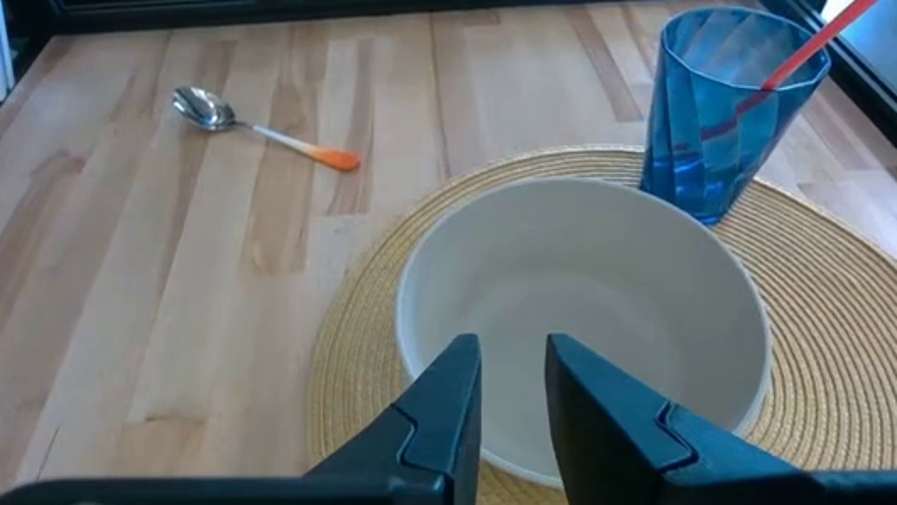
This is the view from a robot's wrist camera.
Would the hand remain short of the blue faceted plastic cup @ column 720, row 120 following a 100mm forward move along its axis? yes
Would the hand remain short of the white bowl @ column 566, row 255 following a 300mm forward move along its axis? no
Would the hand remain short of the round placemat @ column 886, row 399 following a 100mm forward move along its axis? yes
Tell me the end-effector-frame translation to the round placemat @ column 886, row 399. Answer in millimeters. Move the gripper 210mm right, 110mm down and 152mm forward.
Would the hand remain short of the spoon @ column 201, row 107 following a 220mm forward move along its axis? yes
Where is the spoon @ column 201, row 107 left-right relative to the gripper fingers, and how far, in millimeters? Roughly 223mm left for the spoon @ column 201, row 107.
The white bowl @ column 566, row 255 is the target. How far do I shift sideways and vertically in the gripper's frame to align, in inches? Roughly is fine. In the end effector's frame, pointing the fingers straight at the white bowl @ column 566, row 255 calls for a shift of 2in right and 2in down.
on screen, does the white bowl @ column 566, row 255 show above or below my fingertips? In the photo, the white bowl @ column 566, row 255 is above the fingertips.
